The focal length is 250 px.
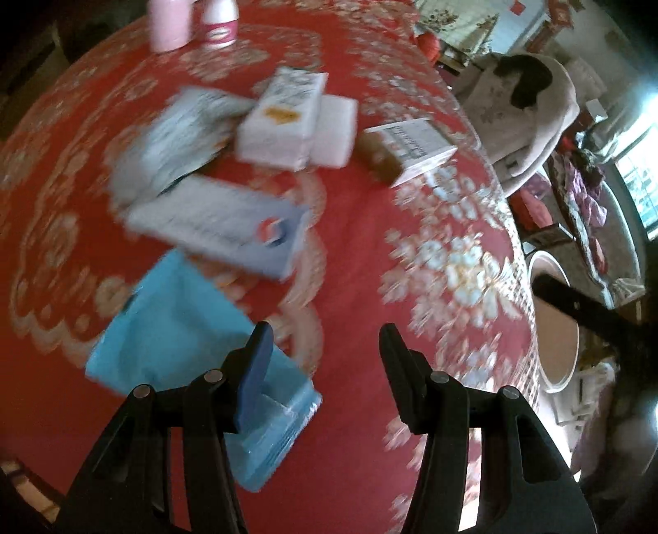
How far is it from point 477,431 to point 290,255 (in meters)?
0.205

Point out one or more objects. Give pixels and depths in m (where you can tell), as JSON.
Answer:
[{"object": "magenta label", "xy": [219, 22]}, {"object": "plain white block", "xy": [335, 131], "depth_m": 0.161}, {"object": "red-blue round logo", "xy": [272, 232], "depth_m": 0.141}, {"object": "counter", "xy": [370, 246], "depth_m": 0.180}, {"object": "blue plastic pouch", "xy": [177, 328], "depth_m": 0.108}]

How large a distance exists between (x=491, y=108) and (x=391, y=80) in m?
0.664

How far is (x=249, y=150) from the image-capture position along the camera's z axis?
0.162 meters

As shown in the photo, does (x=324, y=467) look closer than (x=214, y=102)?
Yes

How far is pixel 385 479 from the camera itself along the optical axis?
124mm

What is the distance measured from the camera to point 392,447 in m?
0.134

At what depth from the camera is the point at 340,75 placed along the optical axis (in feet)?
0.872

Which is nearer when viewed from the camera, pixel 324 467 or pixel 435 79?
pixel 324 467

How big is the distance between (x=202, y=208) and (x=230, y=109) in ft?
0.323

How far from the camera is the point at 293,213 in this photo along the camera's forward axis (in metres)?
0.147

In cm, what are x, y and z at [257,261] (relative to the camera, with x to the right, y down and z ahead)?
(-3.7, -0.4, 13.5)

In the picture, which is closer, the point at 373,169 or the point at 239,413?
the point at 239,413

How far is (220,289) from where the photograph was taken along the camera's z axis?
14.2 centimetres

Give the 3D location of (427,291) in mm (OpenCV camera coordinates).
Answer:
(77, 17, 181)

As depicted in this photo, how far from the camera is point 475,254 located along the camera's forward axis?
8.29 inches

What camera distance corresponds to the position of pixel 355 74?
0.278 meters

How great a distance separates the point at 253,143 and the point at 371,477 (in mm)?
240
